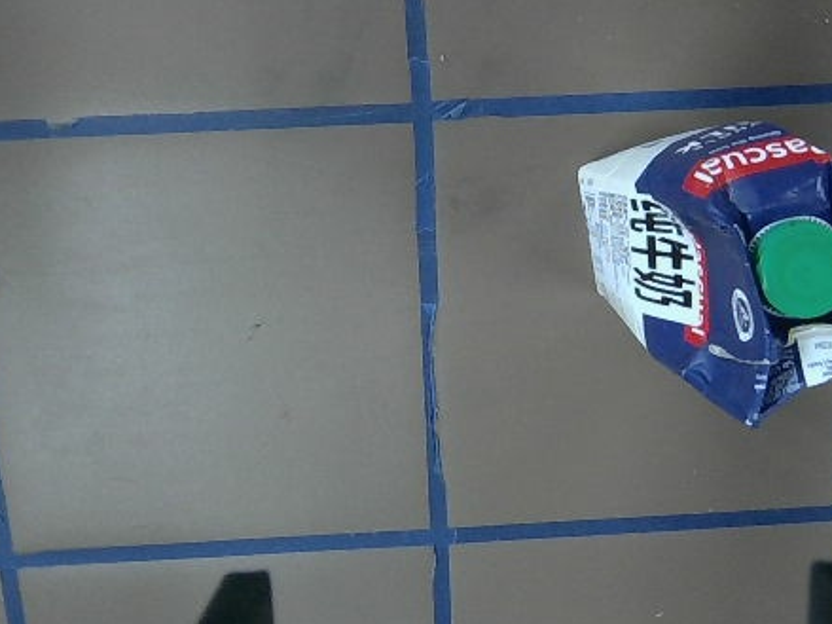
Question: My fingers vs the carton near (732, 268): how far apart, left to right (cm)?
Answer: right: 7.5 centimetres

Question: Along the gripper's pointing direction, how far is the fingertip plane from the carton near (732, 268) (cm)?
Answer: around 13.8 centimetres

